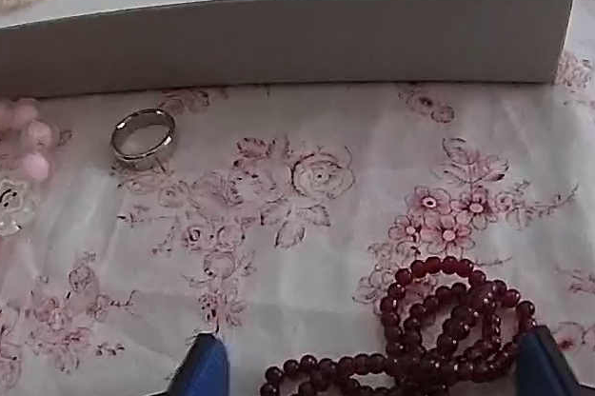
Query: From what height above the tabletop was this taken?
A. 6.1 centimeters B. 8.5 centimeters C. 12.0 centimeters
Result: C
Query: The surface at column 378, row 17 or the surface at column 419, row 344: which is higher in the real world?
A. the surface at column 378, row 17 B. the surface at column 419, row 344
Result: A
